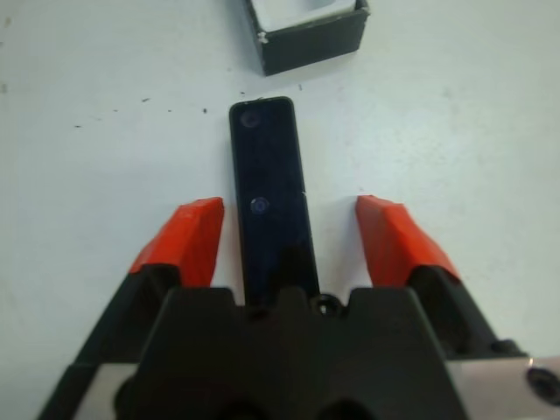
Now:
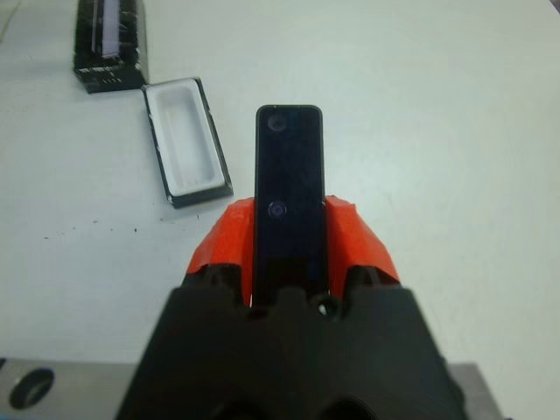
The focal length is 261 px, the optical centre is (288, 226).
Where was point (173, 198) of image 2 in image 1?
[267, 34]
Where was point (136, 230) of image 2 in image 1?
[205, 111]
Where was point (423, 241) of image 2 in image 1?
out of view
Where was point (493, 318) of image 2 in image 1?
out of view
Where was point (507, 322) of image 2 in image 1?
out of view
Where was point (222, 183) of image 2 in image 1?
[351, 6]
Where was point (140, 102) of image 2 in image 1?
out of view
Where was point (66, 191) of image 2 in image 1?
[103, 58]
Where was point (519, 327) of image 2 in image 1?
out of view
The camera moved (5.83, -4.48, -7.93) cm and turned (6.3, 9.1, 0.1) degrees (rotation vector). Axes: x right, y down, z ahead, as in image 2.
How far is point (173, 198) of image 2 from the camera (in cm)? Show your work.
Same point in image 1: (267, 34)
Lens distortion: small
Without the rotation = (267, 34) rotated by (-6.3, -9.1, -0.1) degrees = (227, 71)
Parallax in y = 71 - 198 = -127 px
Pixels from centre = 71 - 226 = -155 px
Depth = (focal length * move down - pixels from centre * move ahead) / parallax = (261 * (-4.48) - (-155) * (-7.93)) / (-127) = (-1169.28 - 1229.15) / (-127) = -2398.43 / (-127) = 18.9 cm
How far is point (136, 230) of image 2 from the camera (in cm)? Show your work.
Same point in image 1: (205, 111)
Lens distortion: small
Without the rotation = (205, 111) rotated by (-6.3, -9.1, -0.1) degrees = (161, 138)
Parallax in y = 138 - 230 = -92 px
Pixels from centre = 138 - 226 = -88 px
Depth = (focal length * move down - pixels from centre * move ahead) / parallax = (261 * (-4.48) - (-88) * (-7.93)) / (-92) = (-1169.28 - 697.84) / (-92) = -1867.12 / (-92) = 20.3 cm
